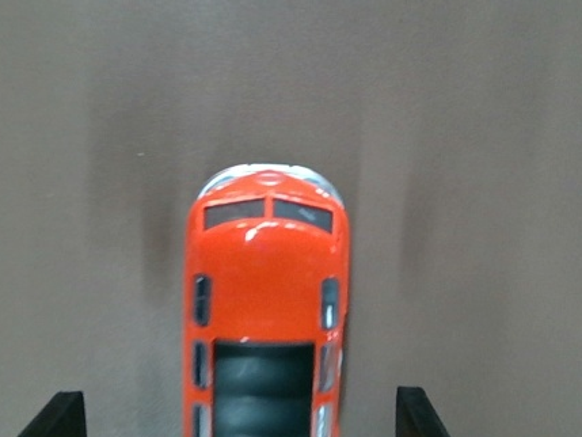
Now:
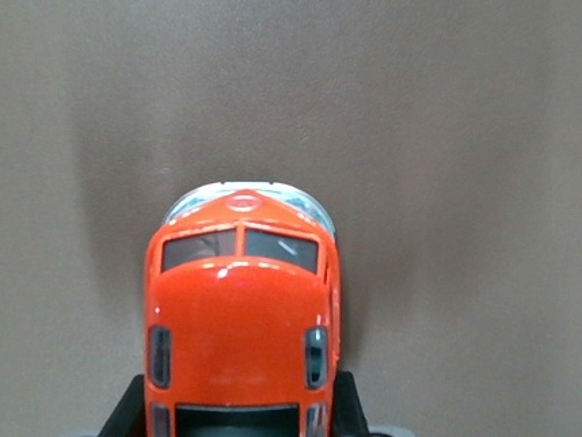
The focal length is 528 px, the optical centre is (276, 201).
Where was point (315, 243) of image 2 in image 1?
moved
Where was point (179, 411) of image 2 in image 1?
moved
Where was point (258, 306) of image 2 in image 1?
moved
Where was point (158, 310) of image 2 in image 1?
moved
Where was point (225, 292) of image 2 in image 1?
moved
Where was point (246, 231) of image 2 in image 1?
moved
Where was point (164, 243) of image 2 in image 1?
moved
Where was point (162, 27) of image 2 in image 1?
out of view
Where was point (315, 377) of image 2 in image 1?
moved
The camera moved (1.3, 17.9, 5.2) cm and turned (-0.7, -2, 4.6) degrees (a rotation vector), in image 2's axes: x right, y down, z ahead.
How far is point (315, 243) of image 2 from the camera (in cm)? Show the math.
Match in image 1: it moved, so can't triangulate
Estimated depth ~ 13.1 cm
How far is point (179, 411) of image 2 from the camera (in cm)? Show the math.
Match in image 1: it moved, so can't triangulate
Estimated depth ~ 11.9 cm
